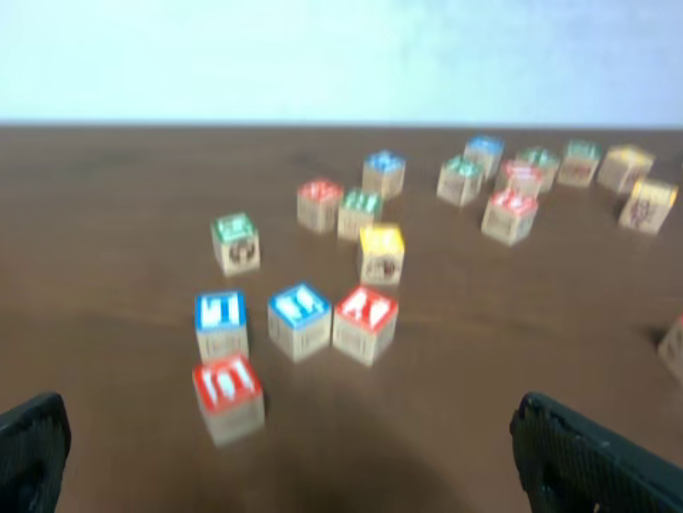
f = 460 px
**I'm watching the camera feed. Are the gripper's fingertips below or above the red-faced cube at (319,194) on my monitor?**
In the picture, the gripper's fingertips are below the red-faced cube at (319,194).

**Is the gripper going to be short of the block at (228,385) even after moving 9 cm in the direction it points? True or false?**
True

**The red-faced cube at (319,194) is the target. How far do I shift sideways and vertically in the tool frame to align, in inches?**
You'd move 1.1 in to the right and 2.1 in down.

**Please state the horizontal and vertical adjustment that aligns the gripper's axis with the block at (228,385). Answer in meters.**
To center the block at (228,385) on the tool axis, the gripper moves 0.030 m to the left and 0.095 m down.

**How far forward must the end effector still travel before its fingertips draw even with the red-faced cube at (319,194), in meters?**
It's 0.306 m.

